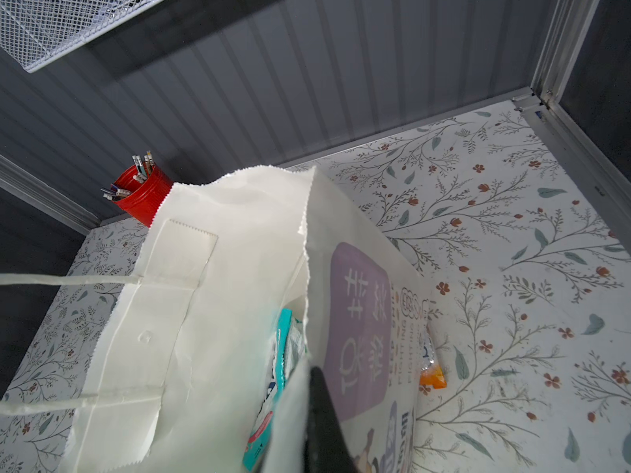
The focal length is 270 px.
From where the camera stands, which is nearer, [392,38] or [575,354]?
[575,354]

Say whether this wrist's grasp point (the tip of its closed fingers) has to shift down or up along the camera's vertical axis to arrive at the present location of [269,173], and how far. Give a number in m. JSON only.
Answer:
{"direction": "up", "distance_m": 0.081}

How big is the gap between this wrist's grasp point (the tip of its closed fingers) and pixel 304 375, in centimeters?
1.1

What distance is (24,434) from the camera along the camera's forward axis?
1.586 ft

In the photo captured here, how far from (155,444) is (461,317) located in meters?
0.348

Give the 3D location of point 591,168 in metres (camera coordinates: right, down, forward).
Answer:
(0.416, -0.096, 0.413)

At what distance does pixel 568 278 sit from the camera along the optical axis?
0.337m

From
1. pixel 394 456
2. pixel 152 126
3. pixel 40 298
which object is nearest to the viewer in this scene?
pixel 394 456

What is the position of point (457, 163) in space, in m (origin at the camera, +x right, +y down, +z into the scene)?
(0.248, -0.121, 0.471)

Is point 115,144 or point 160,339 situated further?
point 115,144

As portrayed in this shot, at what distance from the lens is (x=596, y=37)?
413 mm

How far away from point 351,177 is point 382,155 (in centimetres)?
7.4

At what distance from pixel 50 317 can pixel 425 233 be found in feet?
2.848

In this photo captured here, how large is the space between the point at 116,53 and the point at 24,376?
2.165 ft

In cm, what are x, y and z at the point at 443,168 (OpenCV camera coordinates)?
(22.6, -11.4, 47.6)

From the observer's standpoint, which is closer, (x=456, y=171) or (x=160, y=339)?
(x=160, y=339)

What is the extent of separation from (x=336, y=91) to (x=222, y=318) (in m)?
0.461

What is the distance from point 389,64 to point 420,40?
0.058m

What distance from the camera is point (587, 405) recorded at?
0.918 feet

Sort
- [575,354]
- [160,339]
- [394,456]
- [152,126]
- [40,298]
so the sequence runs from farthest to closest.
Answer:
[40,298], [152,126], [575,354], [160,339], [394,456]

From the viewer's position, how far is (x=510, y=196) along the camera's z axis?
1.349 feet

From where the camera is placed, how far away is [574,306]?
0.321 metres

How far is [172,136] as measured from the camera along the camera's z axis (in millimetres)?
593

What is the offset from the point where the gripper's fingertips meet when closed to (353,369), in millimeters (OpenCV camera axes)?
(21, 7, 24)

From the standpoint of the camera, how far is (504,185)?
1.388ft

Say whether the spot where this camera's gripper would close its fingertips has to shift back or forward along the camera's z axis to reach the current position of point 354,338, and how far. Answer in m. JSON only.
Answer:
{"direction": "forward", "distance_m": 0.026}

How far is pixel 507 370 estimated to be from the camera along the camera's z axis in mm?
312
